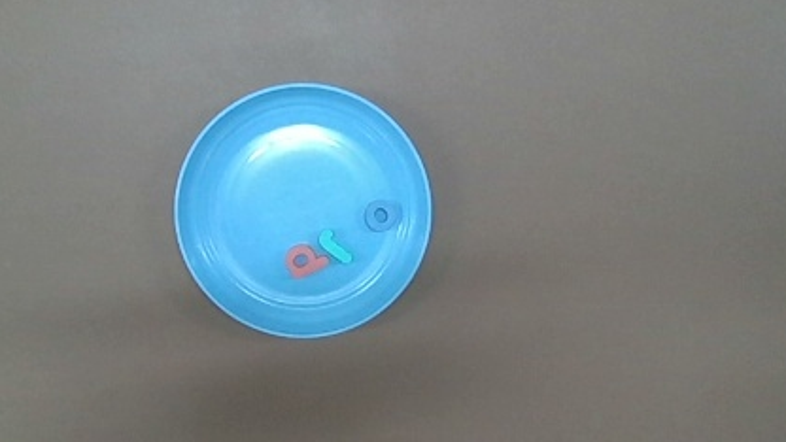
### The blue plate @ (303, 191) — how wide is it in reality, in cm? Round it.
It measures about 20 cm.

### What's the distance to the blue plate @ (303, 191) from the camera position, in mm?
Around 584 mm.

